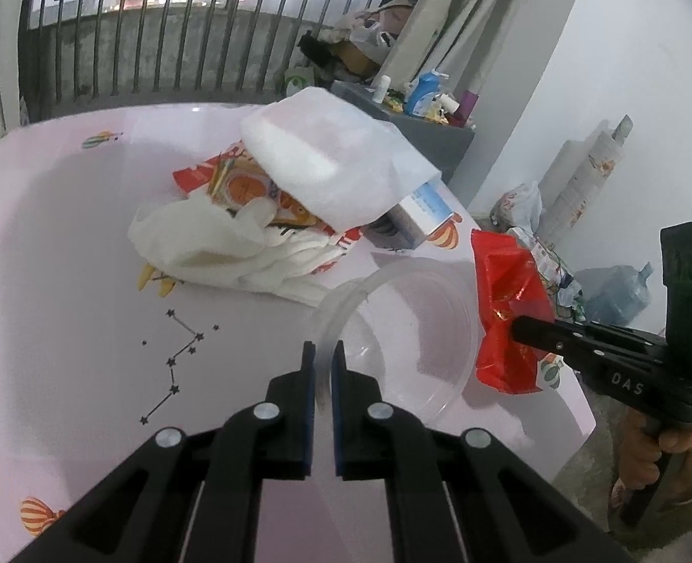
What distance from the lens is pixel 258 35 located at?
5.264 feet

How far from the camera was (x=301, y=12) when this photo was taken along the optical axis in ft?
5.064

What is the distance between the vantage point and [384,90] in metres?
0.936

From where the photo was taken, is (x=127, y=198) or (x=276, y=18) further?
(x=276, y=18)

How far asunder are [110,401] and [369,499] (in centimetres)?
16.6

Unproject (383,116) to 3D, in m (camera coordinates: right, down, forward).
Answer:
(0.132, -0.540, 0.924)

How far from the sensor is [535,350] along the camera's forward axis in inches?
6.57

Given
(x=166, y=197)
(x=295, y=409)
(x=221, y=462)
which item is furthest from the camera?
(x=166, y=197)

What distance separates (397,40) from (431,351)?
1395 mm

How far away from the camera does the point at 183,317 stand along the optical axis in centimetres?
18.2

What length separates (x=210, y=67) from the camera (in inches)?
65.48

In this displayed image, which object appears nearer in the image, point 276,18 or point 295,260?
point 295,260

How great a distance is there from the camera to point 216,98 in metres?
1.718

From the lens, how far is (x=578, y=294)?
1339mm

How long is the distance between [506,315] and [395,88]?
1.283 meters

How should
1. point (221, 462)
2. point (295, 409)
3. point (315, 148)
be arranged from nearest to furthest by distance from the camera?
point (221, 462) < point (295, 409) < point (315, 148)

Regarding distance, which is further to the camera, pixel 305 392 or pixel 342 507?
pixel 342 507

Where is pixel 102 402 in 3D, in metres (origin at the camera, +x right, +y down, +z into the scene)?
(-0.139, 0.072, 0.129)

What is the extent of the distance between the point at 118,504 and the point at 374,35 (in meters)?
1.666

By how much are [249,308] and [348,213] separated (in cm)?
9.4

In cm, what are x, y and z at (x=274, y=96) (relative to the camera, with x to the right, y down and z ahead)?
(-50.9, -136.8, 197.2)

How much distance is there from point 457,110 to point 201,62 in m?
1.730

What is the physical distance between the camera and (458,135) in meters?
1.156
